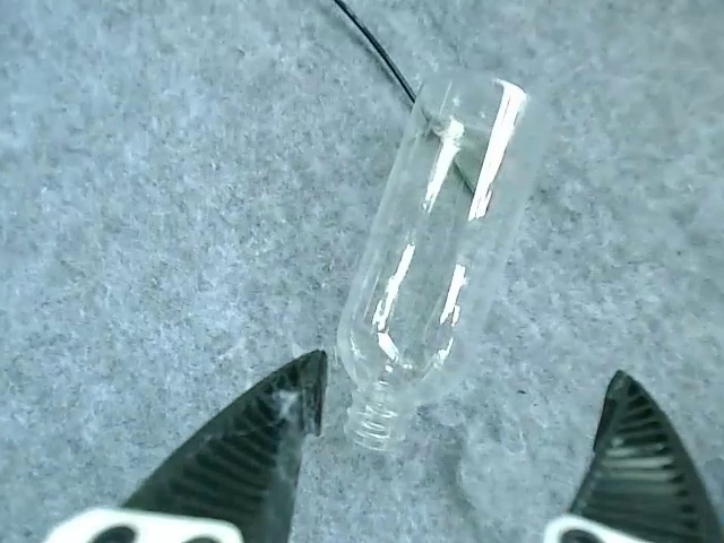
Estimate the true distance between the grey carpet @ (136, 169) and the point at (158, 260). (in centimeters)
Around 3.4 centimeters.
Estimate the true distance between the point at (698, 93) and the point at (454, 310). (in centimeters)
Around 11.3 centimeters.
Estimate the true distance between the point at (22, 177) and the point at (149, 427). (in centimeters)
Around 10.2 centimeters.
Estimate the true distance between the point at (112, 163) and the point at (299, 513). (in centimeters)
Around 14.0 centimeters.
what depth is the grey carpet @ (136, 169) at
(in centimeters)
Around 18.5 centimeters.
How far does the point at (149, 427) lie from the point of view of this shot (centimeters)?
Around 17.8 centimeters.
